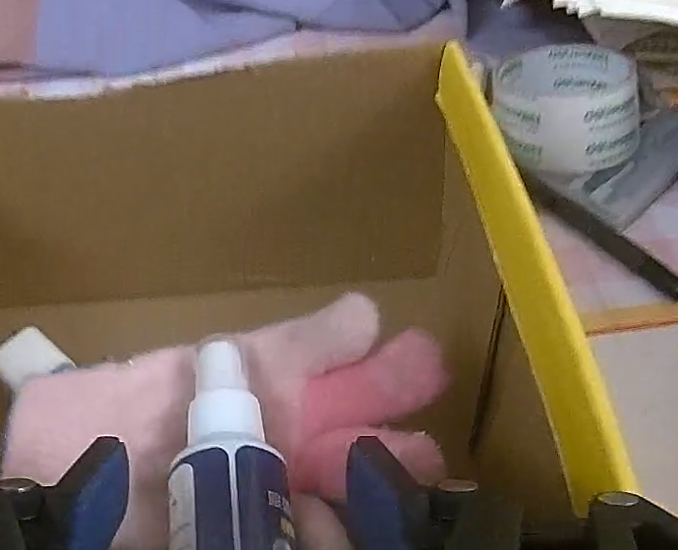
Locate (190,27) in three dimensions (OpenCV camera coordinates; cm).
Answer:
(-10.7, -18.5, 51.8)

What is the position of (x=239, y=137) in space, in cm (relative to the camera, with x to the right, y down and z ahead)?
(-3.9, -5.4, 28.4)

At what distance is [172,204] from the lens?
0.302 metres

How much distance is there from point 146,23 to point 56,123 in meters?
0.271

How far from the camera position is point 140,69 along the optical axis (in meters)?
0.510

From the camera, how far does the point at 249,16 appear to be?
1.756ft

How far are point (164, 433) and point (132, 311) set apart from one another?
0.132 meters

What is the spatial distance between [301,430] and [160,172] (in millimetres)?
133

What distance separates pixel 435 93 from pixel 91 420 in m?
0.172

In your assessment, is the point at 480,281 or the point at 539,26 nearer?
the point at 480,281

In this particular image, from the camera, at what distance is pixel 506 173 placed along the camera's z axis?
205 mm

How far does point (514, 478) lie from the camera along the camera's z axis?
20.8cm

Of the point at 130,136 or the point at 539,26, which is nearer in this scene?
the point at 130,136

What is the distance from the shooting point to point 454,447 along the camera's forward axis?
0.268 meters

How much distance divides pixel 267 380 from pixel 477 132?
10.3 centimetres

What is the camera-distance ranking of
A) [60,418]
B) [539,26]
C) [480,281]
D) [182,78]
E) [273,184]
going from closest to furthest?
[60,418], [480,281], [182,78], [273,184], [539,26]

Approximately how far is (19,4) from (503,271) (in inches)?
18.25

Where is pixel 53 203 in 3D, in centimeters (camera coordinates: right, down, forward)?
(-12.1, -3.1, 29.5)

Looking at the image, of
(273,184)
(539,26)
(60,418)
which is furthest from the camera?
(539,26)

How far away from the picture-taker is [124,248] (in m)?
0.316

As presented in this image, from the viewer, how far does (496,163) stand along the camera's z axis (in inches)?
8.33

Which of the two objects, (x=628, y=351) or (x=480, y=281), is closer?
(x=480, y=281)

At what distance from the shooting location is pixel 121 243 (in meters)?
0.313
